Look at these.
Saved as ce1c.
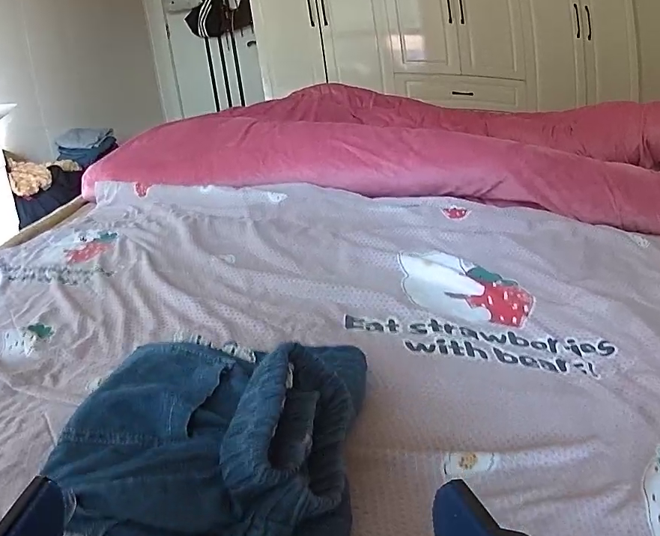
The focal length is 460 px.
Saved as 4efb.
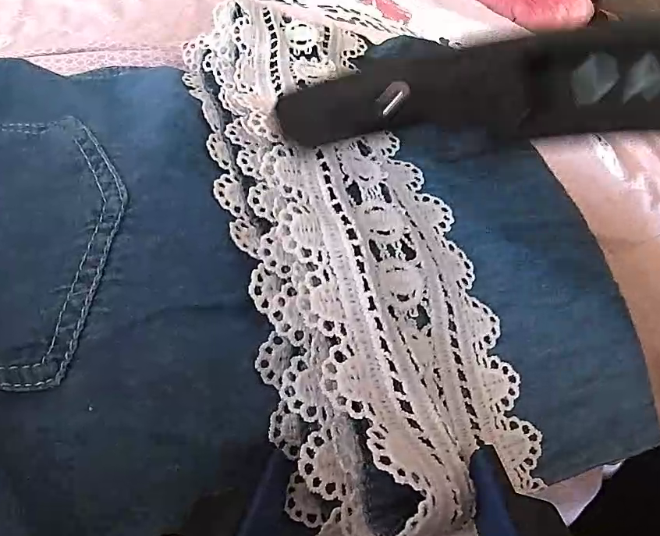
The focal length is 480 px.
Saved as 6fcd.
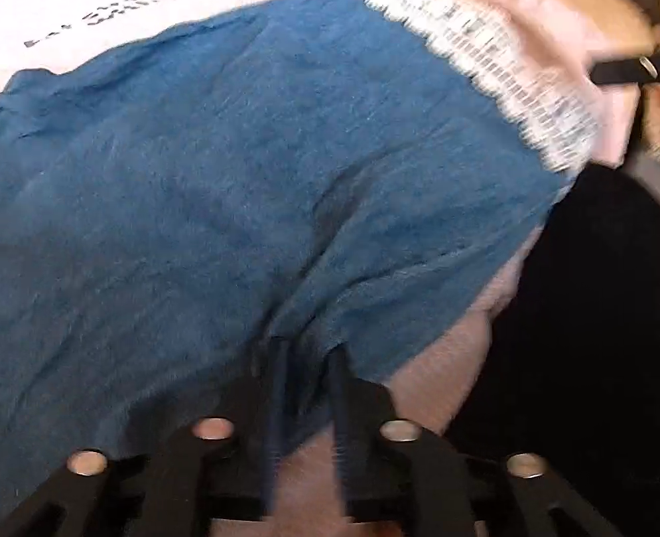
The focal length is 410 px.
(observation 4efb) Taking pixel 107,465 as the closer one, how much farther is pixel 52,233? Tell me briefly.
Approximately 1.2 inches.
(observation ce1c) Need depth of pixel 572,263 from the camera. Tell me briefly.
I'd say 20.2 inches.
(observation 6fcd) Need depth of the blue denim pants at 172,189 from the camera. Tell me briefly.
5.1 inches or so.
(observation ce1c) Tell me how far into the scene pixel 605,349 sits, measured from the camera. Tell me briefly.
Roughly 14.2 inches from the viewpoint.
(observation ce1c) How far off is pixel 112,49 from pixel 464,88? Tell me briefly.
87.6 inches
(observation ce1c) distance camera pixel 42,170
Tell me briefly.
Somewhere near 64.4 inches.
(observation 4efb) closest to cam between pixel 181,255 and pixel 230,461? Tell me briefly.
Pixel 230,461 sits closer.
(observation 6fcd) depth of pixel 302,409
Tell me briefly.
Depth: 4.3 inches.
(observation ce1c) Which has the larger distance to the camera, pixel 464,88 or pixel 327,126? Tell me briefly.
Looks like pixel 464,88.
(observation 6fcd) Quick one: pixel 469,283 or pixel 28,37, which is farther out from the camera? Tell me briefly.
It would be pixel 28,37.
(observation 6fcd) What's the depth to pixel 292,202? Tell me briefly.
About 5.4 inches.
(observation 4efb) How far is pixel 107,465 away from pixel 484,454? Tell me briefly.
Approximately 3.3 inches.
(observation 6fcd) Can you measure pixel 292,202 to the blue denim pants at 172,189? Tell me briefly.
I get 1.6 inches.
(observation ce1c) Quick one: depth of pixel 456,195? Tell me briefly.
It's roughly 29.2 inches from the lens.
